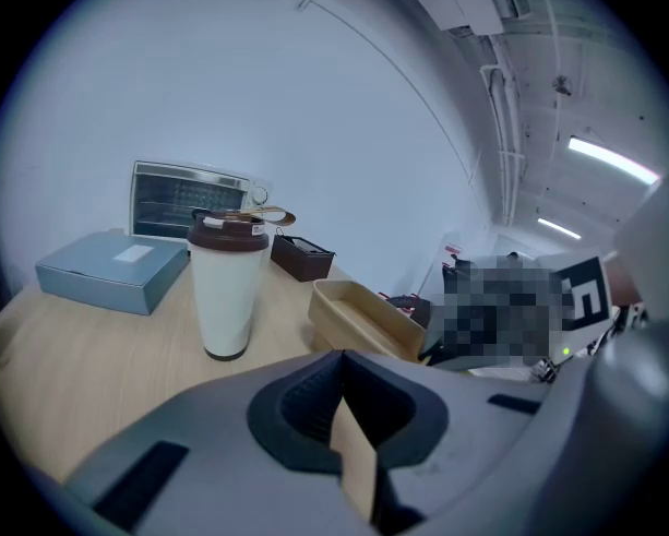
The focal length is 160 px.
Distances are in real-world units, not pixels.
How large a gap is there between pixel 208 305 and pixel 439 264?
2.31 m

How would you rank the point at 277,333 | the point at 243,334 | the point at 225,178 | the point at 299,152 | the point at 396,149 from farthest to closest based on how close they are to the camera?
the point at 396,149, the point at 299,152, the point at 225,178, the point at 277,333, the point at 243,334

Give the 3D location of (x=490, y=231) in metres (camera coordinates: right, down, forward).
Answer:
(3.946, -0.916, 3.158)

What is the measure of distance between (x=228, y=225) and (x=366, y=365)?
0.16 m

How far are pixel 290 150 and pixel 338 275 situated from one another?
618 millimetres

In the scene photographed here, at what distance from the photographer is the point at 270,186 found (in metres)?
0.46

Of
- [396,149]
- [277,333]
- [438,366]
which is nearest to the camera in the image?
[438,366]

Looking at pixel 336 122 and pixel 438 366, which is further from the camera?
pixel 336 122

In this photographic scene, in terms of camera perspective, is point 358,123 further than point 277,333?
Yes

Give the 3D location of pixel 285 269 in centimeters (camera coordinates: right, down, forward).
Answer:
(-16.9, 0.4, 55.4)

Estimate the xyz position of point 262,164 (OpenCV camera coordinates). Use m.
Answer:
(-0.317, -0.454, 0.620)

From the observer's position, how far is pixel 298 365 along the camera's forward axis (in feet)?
0.28

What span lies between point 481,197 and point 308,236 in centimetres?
320.8

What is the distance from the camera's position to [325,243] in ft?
3.22

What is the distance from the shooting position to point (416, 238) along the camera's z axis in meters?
1.51

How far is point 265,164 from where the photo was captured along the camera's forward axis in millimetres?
627

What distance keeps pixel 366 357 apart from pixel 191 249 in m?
0.19

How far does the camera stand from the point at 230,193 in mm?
401

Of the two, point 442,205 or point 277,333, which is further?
point 442,205

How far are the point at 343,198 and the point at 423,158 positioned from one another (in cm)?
90.1

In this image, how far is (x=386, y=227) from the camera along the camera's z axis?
1217mm

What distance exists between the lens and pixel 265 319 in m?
0.30

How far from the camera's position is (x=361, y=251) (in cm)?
117.5
